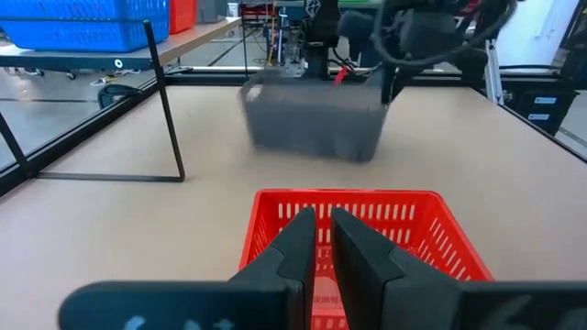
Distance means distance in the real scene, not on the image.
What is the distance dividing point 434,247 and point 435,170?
0.201m

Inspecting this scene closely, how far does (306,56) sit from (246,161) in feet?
1.237

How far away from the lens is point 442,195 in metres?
0.359

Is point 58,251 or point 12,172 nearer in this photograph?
point 58,251

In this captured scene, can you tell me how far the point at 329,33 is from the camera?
65.5cm

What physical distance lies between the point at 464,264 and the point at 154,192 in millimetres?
331

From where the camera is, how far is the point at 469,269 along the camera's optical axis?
19.1 centimetres

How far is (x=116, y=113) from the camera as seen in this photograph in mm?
564

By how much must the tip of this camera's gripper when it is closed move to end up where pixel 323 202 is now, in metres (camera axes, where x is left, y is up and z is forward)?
(-0.013, -0.010, 0.144)

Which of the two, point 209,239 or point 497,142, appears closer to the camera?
point 209,239

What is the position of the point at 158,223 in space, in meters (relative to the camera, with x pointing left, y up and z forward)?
(0.147, -0.059, 0.315)

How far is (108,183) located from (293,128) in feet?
0.828

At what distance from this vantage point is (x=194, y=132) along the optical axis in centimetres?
50.6

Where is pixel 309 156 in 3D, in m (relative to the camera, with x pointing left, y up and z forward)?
(-0.020, 0.017, 0.438)

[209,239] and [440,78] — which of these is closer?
[209,239]

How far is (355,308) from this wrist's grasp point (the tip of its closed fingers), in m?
0.039

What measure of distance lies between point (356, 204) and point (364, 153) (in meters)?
0.182

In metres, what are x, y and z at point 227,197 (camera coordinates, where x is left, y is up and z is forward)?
(0.082, -0.036, 0.352)

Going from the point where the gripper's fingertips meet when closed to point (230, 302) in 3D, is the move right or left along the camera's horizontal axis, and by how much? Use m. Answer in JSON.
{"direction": "left", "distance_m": 0.018}

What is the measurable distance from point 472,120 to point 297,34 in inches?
15.89

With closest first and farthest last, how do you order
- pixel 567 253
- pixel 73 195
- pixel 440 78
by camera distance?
pixel 567 253
pixel 73 195
pixel 440 78

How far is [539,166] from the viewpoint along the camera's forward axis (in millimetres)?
416

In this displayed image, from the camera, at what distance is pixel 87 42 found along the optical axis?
1.107 feet

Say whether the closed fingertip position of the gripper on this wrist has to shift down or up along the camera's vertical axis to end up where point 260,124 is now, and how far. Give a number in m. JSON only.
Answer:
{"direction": "up", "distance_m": 0.083}

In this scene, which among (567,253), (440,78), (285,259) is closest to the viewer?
(285,259)

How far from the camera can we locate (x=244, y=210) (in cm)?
33.3

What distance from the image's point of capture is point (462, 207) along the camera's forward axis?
0.340 meters
